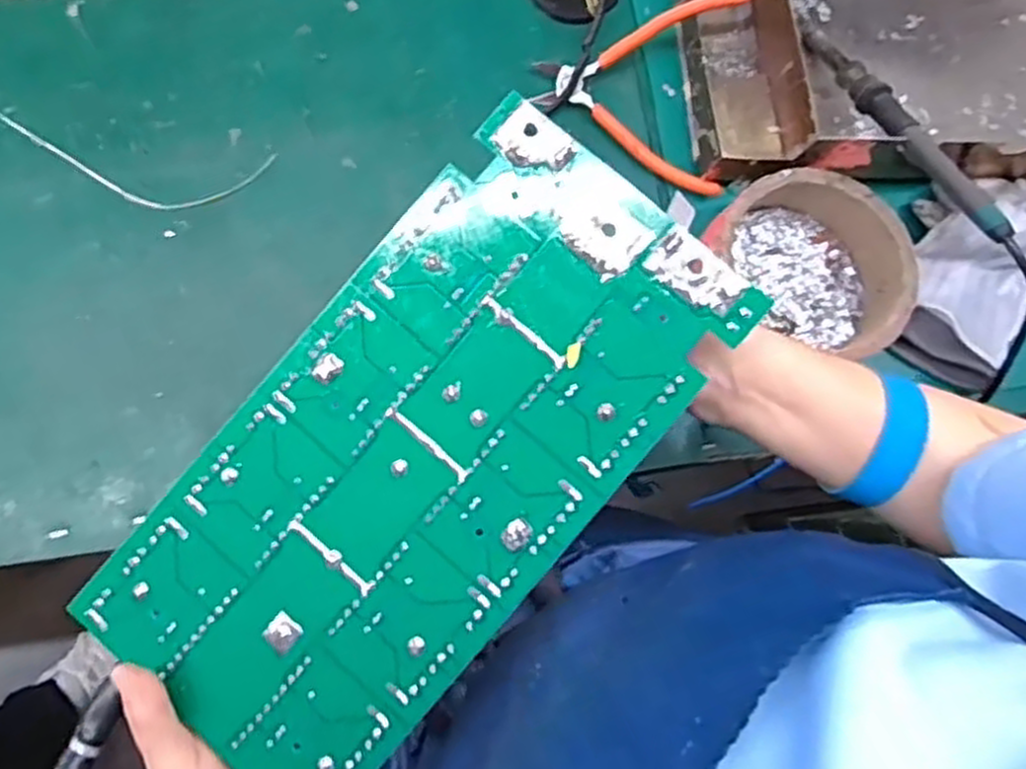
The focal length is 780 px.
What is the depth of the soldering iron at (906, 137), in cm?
49.2
